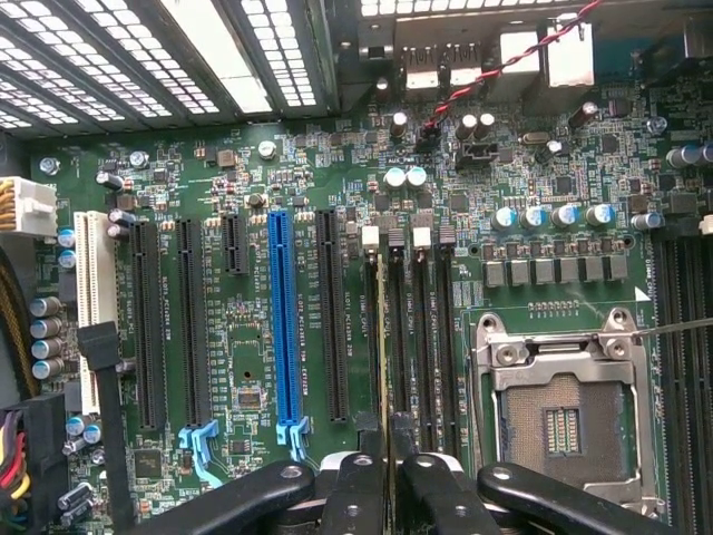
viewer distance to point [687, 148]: 18 cm.
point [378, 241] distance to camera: 17 cm.
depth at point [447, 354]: 19 cm.
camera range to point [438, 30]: 16 cm.
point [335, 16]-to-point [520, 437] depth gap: 4 cm.
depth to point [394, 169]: 19 cm.
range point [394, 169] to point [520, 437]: 13 cm.
